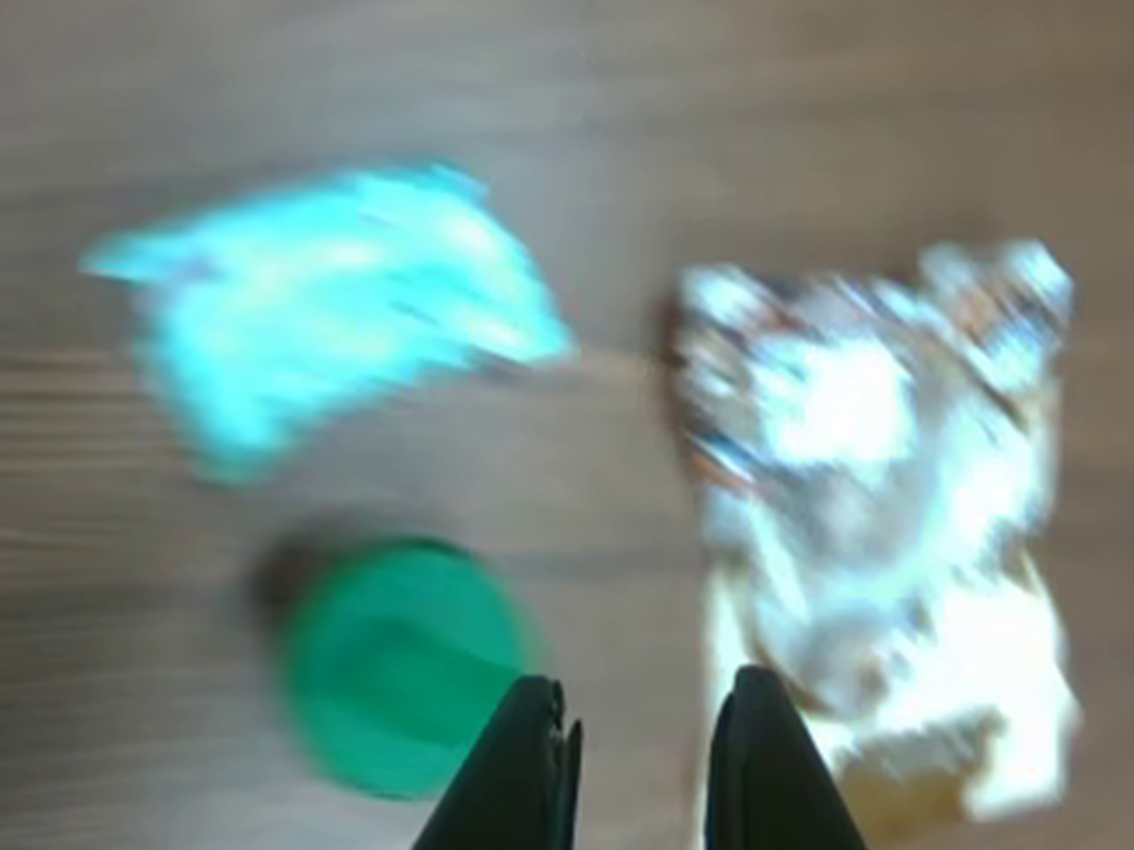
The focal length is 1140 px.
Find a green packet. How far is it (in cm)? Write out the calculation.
Pixel: (344, 285)
Edge pixels: (280, 186), (366, 400)
Apparent span = sqrt((366 - 280)**2 + (400 - 186)**2) = 231 px
Physical span ~ 7.0 cm
Distance = focal length * physical span / apparent span = 1140 * 7.0 / 231 = 34.5 cm
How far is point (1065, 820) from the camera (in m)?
0.46
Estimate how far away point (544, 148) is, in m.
0.39
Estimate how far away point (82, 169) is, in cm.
34.8
